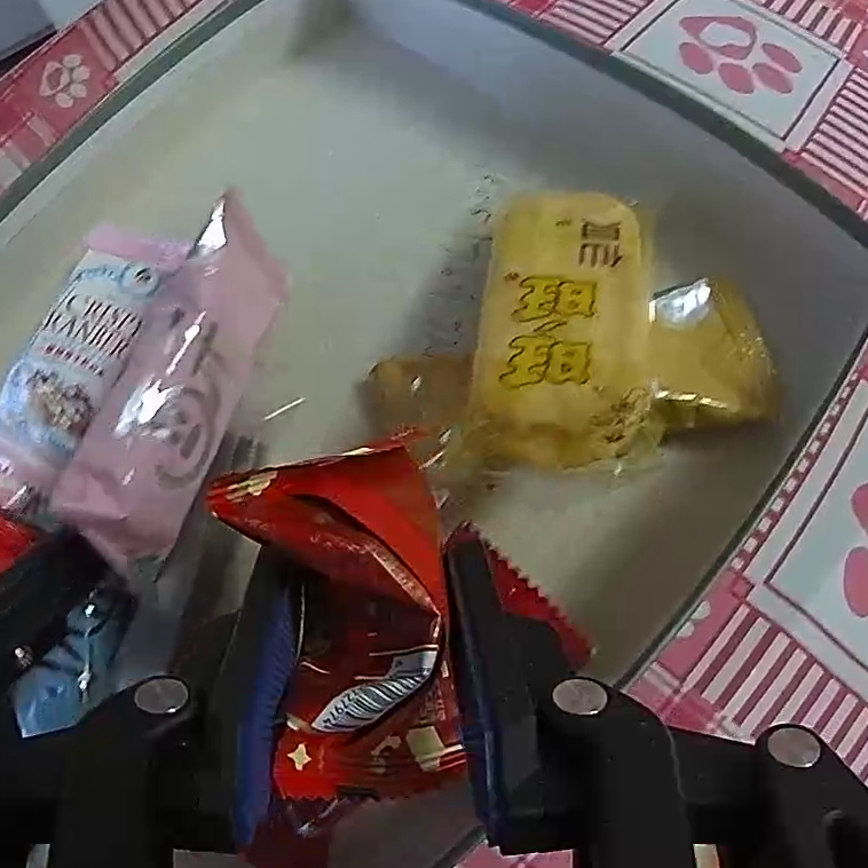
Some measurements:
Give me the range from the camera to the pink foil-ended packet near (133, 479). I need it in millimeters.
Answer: About 146 millimeters from the camera.
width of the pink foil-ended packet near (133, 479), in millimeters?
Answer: I'd say 28 millimeters.
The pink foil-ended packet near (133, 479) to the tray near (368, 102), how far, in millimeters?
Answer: I'd say 141 millimeters.
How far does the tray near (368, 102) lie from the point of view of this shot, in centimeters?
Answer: It's 21.7 centimeters away.
